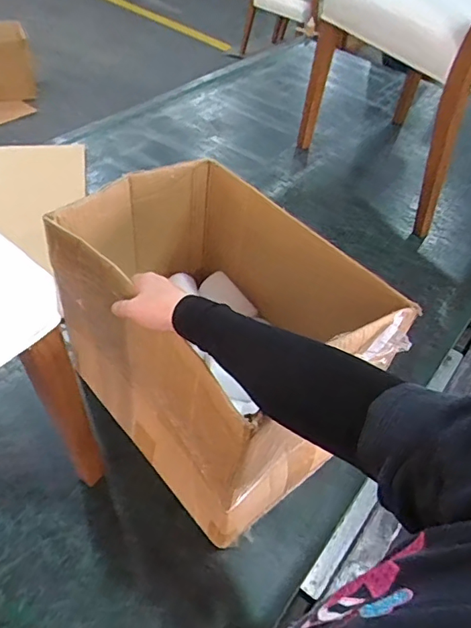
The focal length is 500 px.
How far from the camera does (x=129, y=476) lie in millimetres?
815

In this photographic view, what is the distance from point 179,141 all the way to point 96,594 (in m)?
1.265

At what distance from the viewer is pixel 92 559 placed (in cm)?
72.9

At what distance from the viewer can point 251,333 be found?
53.7 centimetres

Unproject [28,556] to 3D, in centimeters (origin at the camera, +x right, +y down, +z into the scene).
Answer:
(-29.8, 34.9, 72.4)

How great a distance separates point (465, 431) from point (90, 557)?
609mm

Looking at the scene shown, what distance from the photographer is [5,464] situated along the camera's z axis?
0.811 meters

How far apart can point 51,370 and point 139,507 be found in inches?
12.85

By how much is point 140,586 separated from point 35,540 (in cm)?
17.0

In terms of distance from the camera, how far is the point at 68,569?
2.349 feet

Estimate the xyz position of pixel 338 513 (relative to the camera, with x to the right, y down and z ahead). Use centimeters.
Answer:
(16.0, 31.1, 78.3)

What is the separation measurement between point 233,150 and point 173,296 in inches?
44.16

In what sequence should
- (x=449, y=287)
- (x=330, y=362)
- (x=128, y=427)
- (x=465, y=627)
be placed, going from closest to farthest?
(x=465, y=627) < (x=330, y=362) < (x=128, y=427) < (x=449, y=287)

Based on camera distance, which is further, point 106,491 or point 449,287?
point 449,287

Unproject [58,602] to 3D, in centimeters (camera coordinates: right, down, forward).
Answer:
(-24.2, 39.5, 68.8)

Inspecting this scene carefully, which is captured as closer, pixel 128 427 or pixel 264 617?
pixel 264 617

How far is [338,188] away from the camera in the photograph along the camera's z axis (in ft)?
4.710

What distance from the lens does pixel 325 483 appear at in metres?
0.802

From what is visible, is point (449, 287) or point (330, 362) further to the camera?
point (449, 287)

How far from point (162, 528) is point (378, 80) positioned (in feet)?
5.797

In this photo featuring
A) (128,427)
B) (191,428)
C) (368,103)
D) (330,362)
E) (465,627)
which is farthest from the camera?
(368,103)

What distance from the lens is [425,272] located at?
1.230 m

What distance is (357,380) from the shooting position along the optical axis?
0.506 m
